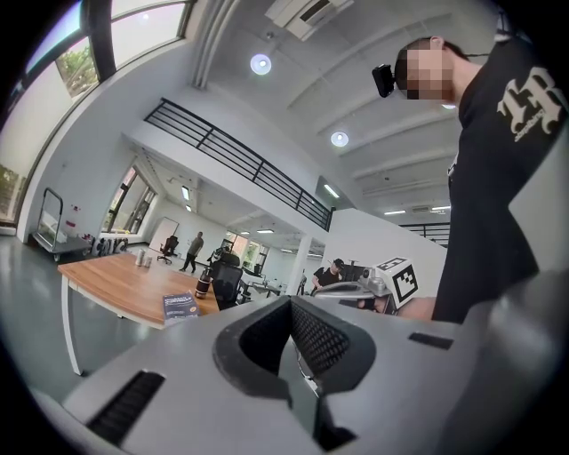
### depth of the point at (236,178)
[centimetres] No need to be exact. Number only.
283

### Guess how far the point at (391,120) is from the lens. [centimetres] No need to be exact. Number only.
284

### Which is at a greater distance from the camera, the point at (241,185) or the point at (340,251)?
point at (340,251)

### which one closer to camera, the point at (177,287) or the point at (209,188)?
point at (177,287)

### what is distance between the point at (236,178) and the point at (177,287)
[centimetres] No need to be exact. Number only.
257

### Guess how far the point at (364,252) is from the lens. [centimetres] No need to be exact. Number only.
333

